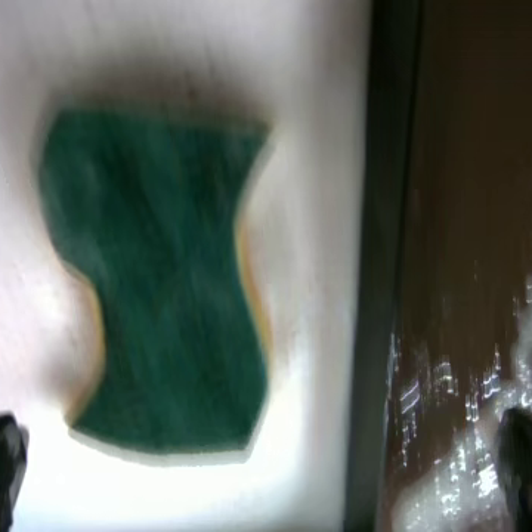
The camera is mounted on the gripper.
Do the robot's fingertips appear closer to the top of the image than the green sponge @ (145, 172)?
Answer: no
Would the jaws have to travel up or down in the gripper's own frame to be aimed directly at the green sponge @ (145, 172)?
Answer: up
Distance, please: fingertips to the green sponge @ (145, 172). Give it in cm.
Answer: 8cm
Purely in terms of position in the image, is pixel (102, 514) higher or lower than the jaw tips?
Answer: lower
